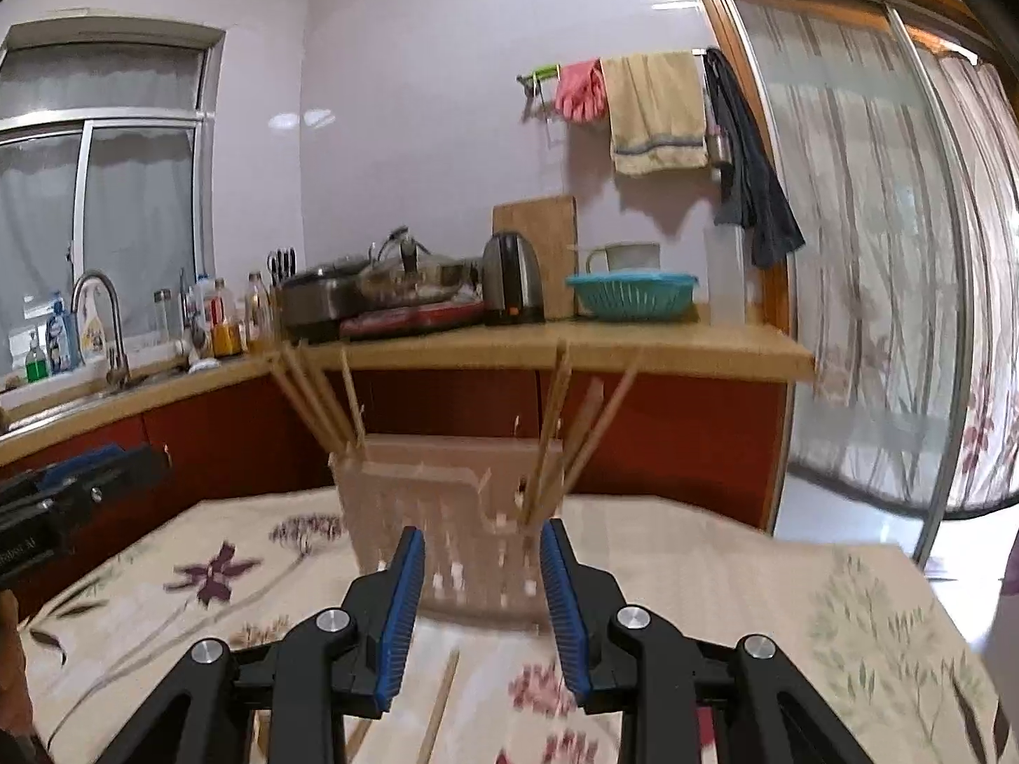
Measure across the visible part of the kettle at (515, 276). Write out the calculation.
Physical size ≈ 13.7 cm
Endpoints: (482, 279), (540, 275)
Size in the image = √((540 − 482)² + (279 − 275)²) = 58 px
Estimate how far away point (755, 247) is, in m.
0.774
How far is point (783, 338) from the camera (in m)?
0.584
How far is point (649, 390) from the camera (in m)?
0.571
